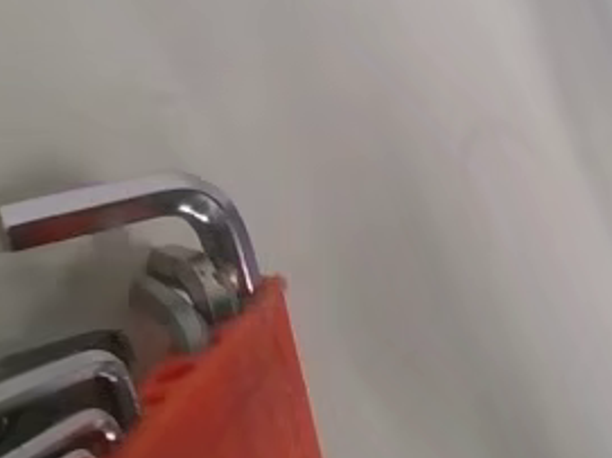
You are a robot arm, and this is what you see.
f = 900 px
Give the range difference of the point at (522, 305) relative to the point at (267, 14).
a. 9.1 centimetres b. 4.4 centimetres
b. 4.4 centimetres
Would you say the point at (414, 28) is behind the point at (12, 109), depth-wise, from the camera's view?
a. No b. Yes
b. Yes
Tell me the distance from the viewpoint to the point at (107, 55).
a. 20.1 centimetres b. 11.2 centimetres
b. 11.2 centimetres
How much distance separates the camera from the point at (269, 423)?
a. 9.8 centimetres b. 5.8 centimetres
a. 9.8 centimetres
